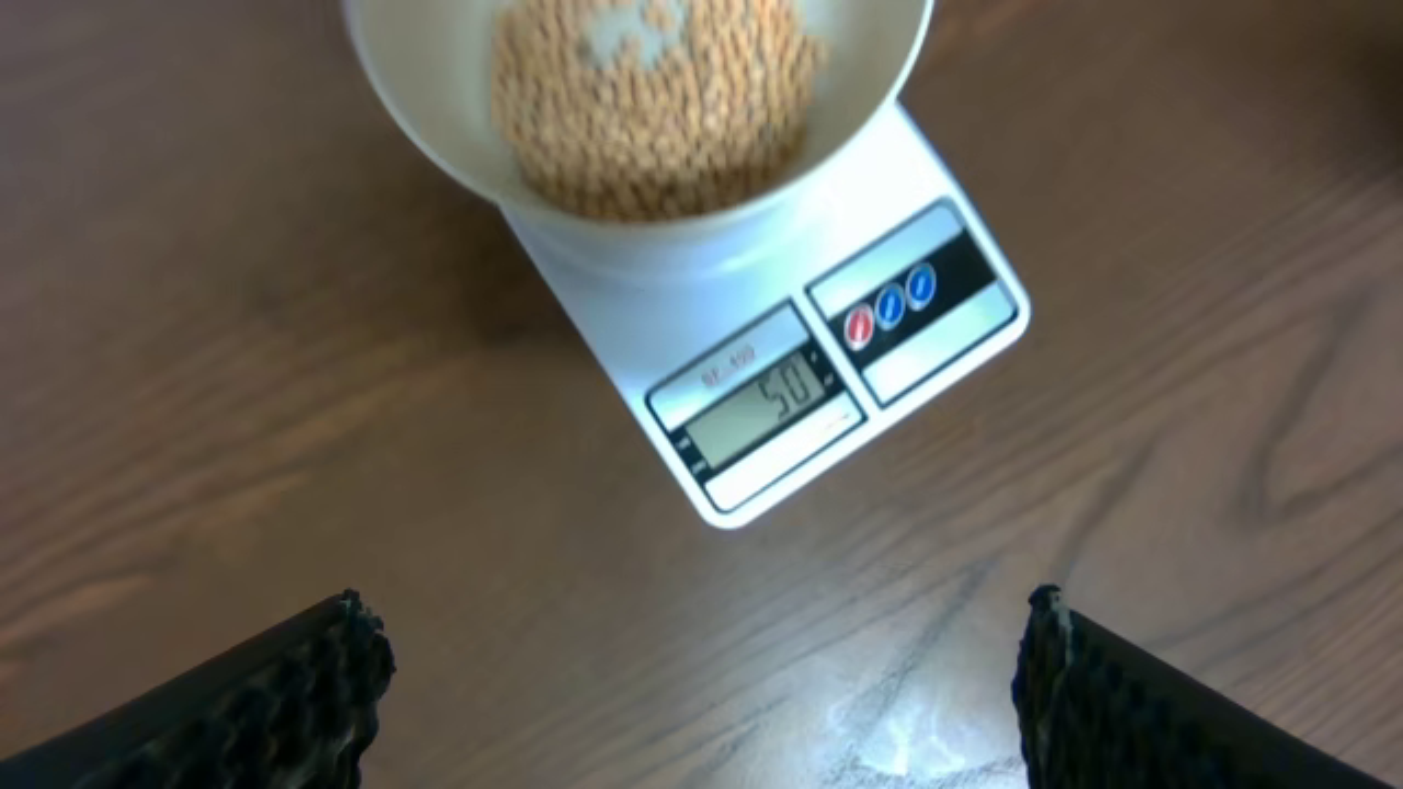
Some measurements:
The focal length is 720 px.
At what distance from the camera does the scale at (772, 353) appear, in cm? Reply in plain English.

From where the picture was taken, the scale at (772, 353) is about 27 cm away.

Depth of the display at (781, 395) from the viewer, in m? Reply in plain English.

From the lens, the display at (781, 395) is about 0.27 m away.

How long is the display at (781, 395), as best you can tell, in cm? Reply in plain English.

From one end to the other, the display at (781, 395) is roughly 5 cm.

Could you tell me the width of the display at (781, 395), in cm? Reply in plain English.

For the display at (781, 395), the width is 2 cm.

